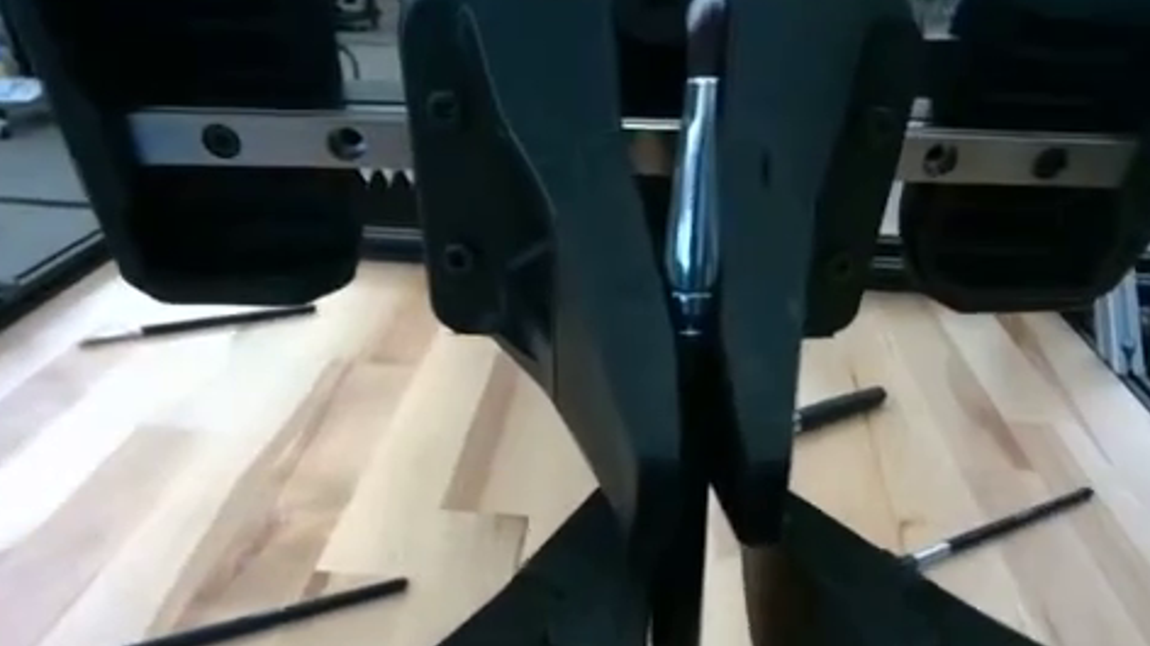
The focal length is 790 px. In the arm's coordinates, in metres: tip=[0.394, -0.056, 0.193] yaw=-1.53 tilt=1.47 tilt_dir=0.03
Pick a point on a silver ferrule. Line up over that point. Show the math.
Silver ferrule: at (693, 191)
Going straight down, the gripper lands at: (706, 507)
Offset right in the picture ≈ -0.005 m
Offset up in the picture ≈ 0.013 m
Picture right, in the arm's axes = (cos(yaw), sin(yaw)) = (cos(-1.53), sin(-1.53)) = (0.041, -0.999)
Picture up, in the arm's axes = (-sin(yaw), cos(yaw)) = (0.999, 0.041)
Move = offset right * picture right + offset up * picture up = -0.005 * (0.041, -0.999) + 0.013 * (0.999, 0.041) = (0.013, 0.006) m
New position = tip + move = (0.394, -0.056) + (0.013, 0.006) = (0.407, -0.050) m
Length of the move = sqrt(0.013^2 + 0.006^2) = 0.014 m
Lined up before moving (within 0.02 m)? 0.014 < 0.02, so yes
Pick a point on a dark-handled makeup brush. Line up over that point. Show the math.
Dark-handled makeup brush: at (1068, 500)
Going straight down, the gripper lands at: (706, 507)
Offset right in the picture ≈ 0.224 m
Offset up in the picture ≈ 0.242 m
Picture right, in the arm's axes = (cos(yaw), sin(yaw)) = (cos(-1.53), sin(-1.53)) = (0.041, -0.999)
Picture up, in the arm's axes = (-sin(yaw), cos(yaw)) = (0.999, 0.041)
Move = offset right * picture right + offset up * picture up = 0.224 * (0.041, -0.999) + 0.242 * (0.999, 0.041) = (0.251, -0.214) m
New position = tip + move = (0.394, -0.056) + (0.251, -0.214) = (0.645, -0.270) m
Length of the move = sqrt(0.251^2 + (-0.214)^2) = 0.330 m
Lined up before moving (within 0.02 m)? 0.330 >= 0.02, so no
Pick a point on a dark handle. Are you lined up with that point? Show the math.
Dark handle: at (851, 403)
Going straight down, the gripper lands at: (706, 507)
Offset right in the picture ≈ 0.128 m
Offset up in the picture ≈ 0.316 m
Picture right, in the arm's axes = (cos(yaw), sin(yaw)) = (cos(-1.53), sin(-1.53)) = (0.041, -0.999)
Picture up, in the arm's axes = (-sin(yaw), cos(yaw)) = (0.999, 0.041)
Move = offset right * picture right + offset up * picture up = 0.128 * (0.041, -0.999) + 0.316 * (0.999, 0.041) = (0.321, -0.115) m
New position = tip + move = (0.394, -0.056) + (0.321, -0.115) = (0.715, -0.171) m
Length of the move = sqrt(0.321^2 + (-0.115)^2) = 0.341 m
Lined up (within 0.02 m)? 0.341 >= 0.02, so no
